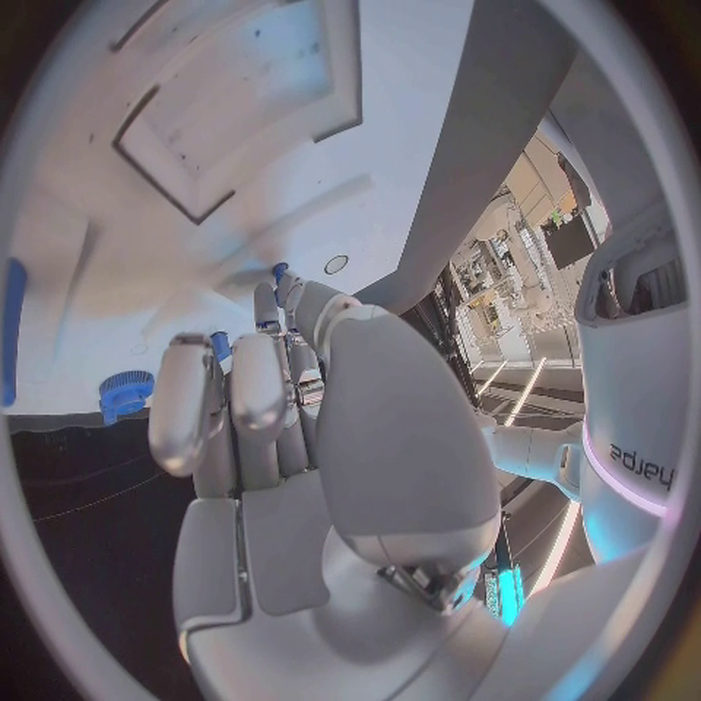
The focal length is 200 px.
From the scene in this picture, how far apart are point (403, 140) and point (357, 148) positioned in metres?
0.031

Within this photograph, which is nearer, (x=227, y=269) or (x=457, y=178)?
(x=227, y=269)

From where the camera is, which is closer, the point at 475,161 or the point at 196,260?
the point at 196,260

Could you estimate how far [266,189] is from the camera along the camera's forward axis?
76 millimetres

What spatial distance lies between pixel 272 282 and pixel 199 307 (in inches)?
2.22

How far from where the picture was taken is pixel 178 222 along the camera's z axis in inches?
2.50

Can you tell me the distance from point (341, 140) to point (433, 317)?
72.8 centimetres

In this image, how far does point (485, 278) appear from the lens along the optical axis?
2.678 m

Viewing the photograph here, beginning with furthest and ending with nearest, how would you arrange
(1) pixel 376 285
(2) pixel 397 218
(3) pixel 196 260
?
(1) pixel 376 285, (2) pixel 397 218, (3) pixel 196 260

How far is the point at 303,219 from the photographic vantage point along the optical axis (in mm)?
106

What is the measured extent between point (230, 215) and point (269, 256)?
0.133ft

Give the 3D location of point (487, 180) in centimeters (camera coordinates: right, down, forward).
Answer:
(16.0, -15.1, 15.3)

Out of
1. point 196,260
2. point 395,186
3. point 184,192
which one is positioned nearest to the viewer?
point 184,192

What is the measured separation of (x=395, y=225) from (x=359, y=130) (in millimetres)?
102

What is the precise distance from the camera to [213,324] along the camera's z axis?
0.466ft

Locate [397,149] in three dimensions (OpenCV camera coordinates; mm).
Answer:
(32, -93, 90)

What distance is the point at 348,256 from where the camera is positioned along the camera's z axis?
172mm

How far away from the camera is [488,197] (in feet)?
0.620

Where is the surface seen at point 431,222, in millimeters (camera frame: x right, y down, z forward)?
(100, -115, 192)

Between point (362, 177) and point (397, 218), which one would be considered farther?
point (397, 218)

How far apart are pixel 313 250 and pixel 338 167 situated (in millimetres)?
58

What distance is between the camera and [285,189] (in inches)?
3.22

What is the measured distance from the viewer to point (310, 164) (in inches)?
3.00
